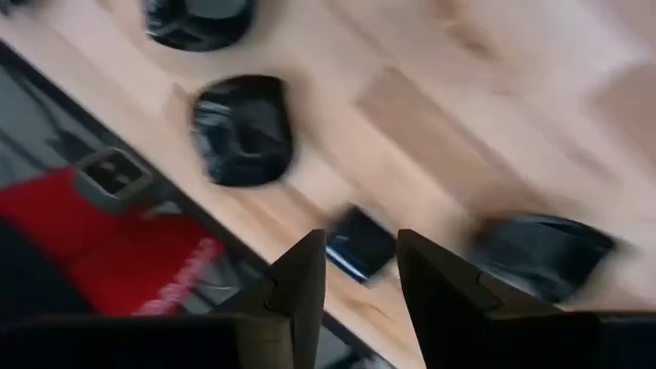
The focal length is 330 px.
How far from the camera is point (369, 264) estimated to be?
0.949ft

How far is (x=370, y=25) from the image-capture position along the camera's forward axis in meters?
0.210

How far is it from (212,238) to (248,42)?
201mm

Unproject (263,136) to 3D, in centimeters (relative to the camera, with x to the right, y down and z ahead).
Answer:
(-5.2, -3.5, 24.3)

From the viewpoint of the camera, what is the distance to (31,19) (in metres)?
0.284

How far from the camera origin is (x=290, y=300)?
0.202 ft

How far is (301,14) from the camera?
21.9 centimetres

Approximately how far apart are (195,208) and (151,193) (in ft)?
0.139

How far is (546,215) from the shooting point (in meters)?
0.233

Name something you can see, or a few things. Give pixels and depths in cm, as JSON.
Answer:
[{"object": "small square plate", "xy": [359, 243], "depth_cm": 28.2}]

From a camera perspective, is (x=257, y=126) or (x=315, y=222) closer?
(x=257, y=126)

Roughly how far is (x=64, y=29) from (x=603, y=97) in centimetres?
40.5

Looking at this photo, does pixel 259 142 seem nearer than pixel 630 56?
No

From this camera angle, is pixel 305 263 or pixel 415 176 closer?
pixel 305 263

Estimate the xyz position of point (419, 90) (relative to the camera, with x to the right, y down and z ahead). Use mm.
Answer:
(56, -62, 220)

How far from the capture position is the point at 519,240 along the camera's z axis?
0.775 ft

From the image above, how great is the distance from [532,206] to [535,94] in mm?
79

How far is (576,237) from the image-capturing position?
223mm
